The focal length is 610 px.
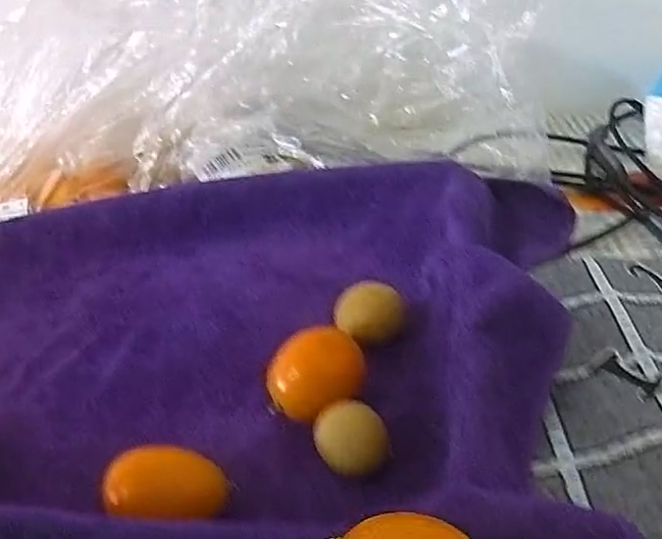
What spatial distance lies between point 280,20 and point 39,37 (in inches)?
6.60

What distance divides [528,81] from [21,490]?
1.180ft

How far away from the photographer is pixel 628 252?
0.917 feet

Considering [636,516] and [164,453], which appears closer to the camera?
[636,516]

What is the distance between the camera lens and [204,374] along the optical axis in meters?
0.25

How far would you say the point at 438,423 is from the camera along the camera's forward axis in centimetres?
20.1

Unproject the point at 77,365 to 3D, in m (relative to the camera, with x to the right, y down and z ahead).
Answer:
(-0.123, 0.041, 0.271)

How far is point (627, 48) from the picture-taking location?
0.42m

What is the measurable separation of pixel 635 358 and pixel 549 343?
0.04 m

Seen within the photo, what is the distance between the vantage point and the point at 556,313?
202 millimetres

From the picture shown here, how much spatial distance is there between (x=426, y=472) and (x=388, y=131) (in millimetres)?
246

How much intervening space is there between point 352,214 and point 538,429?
0.15 meters

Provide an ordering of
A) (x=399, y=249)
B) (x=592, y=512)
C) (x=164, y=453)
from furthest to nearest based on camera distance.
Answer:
(x=399, y=249) > (x=164, y=453) > (x=592, y=512)

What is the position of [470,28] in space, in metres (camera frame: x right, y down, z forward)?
(0.079, -0.150, 0.342)

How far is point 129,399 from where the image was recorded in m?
0.24

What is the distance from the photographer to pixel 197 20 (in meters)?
0.39

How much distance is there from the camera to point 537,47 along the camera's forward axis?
426mm

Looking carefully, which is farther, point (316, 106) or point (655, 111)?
point (316, 106)

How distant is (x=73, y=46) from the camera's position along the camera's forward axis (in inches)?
15.24

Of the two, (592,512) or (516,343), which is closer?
(592,512)

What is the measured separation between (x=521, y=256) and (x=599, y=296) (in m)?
0.04

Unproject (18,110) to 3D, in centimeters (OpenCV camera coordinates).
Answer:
(-23.5, -13.1, 40.5)

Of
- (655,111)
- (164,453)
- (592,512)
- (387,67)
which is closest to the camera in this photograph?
(592,512)
